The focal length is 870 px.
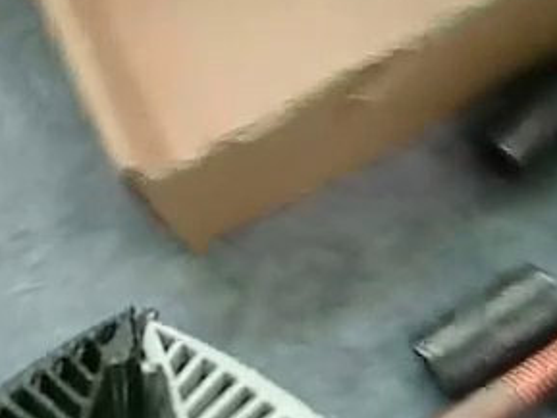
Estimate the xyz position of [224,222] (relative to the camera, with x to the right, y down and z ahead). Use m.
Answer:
(-0.015, 0.004, 0.240)

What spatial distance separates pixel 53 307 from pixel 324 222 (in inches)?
3.27

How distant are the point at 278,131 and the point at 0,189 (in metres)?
0.111

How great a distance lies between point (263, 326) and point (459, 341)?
0.053 metres

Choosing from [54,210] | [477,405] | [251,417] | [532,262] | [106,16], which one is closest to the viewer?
[251,417]

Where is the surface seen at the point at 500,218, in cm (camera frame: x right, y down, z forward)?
(5.7, 0.2, 23.5)

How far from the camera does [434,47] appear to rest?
21.2 centimetres

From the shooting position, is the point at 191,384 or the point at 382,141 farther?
the point at 382,141

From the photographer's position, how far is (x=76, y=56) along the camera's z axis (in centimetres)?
21.9

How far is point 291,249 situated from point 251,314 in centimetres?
2.2

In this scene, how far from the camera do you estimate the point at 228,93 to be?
0.269 meters

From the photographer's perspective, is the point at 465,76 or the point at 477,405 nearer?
the point at 477,405

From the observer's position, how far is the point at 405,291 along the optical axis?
231 mm

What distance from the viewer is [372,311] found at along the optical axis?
23.1 centimetres

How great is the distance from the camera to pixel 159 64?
278mm

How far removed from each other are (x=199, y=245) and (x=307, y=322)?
39 millimetres

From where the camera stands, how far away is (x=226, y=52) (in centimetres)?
27.6

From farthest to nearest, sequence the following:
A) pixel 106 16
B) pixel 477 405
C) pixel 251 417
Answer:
pixel 106 16 > pixel 477 405 > pixel 251 417

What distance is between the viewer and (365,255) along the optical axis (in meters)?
0.238

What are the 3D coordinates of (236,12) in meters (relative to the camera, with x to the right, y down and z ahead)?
(-0.014, -0.064, 0.282)

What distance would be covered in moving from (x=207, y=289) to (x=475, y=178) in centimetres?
7.9

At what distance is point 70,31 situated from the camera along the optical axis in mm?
223

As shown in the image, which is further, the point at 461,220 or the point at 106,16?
the point at 106,16
